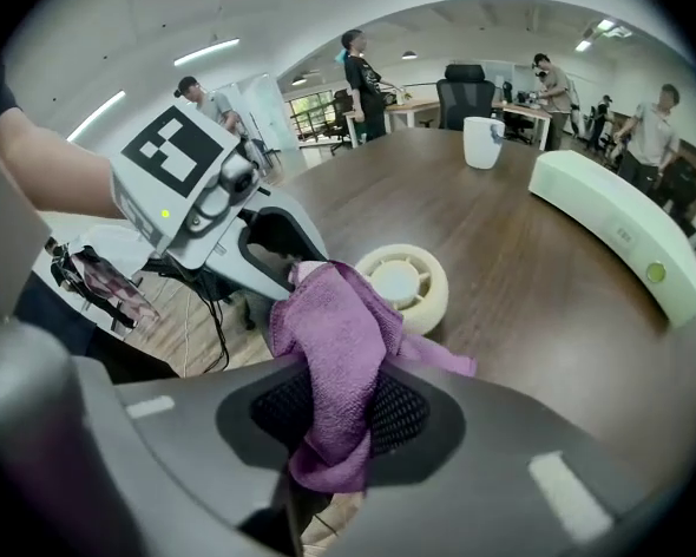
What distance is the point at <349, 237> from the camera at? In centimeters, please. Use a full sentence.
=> The distance between the lens and the point at <349, 237> is 23.3 centimeters.
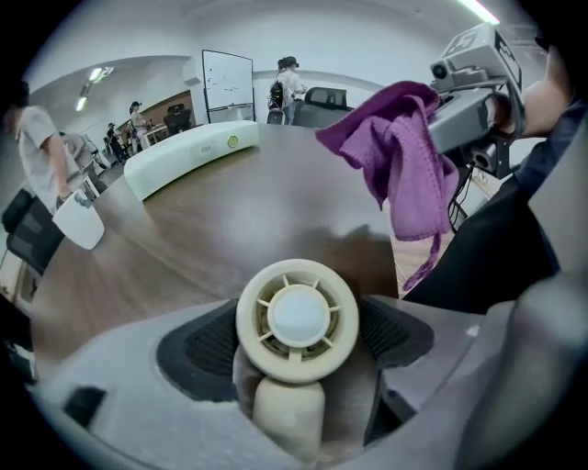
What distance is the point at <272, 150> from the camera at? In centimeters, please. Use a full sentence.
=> The distance between the lens and the point at <272, 150> is 33.4 centimeters.
